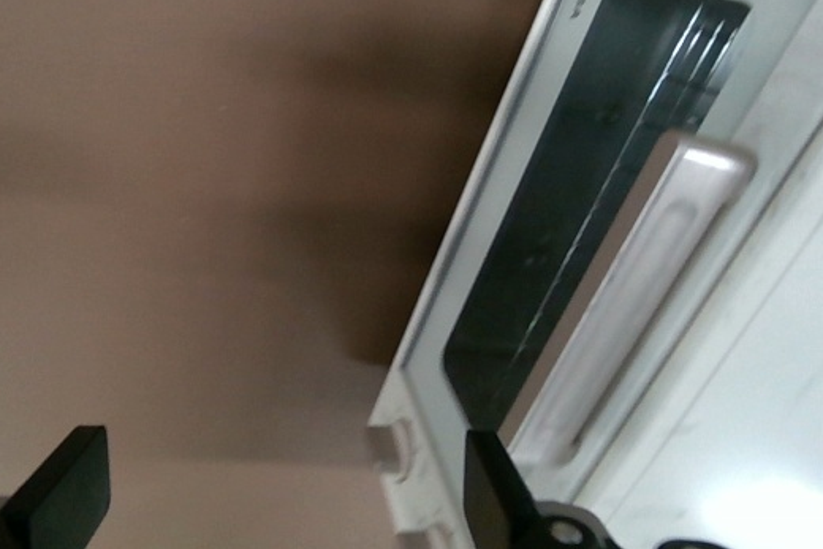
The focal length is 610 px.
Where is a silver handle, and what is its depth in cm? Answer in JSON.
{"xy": [689, 176], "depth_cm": 18.1}
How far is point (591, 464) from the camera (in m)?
0.223
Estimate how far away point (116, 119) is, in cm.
32.8
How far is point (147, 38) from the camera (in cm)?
31.2
